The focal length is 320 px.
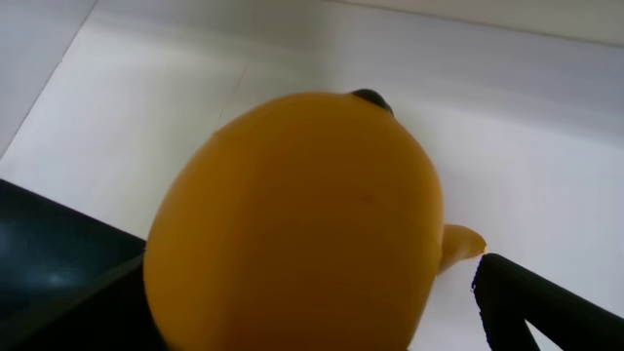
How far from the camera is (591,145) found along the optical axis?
170 millimetres

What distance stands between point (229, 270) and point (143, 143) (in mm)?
190

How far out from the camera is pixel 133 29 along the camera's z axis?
25.4 centimetres

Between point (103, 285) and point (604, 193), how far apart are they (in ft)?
0.725

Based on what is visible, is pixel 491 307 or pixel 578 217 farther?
pixel 578 217

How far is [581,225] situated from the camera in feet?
0.523

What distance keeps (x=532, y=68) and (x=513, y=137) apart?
1.87 inches

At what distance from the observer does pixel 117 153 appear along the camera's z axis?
221mm

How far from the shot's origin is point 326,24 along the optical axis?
0.222 meters

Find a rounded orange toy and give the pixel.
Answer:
[303,224]

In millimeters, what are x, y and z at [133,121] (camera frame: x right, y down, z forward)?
(-124, -39, 227)

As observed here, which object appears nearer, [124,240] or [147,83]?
[124,240]

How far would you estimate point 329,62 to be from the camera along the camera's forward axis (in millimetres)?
213

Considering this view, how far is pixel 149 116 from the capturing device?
0.226m

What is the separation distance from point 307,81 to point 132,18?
0.545 feet

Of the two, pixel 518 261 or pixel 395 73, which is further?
pixel 395 73

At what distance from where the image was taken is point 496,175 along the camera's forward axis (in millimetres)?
174

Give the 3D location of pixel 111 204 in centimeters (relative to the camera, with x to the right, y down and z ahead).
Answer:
(-12.9, 1.9, 21.0)
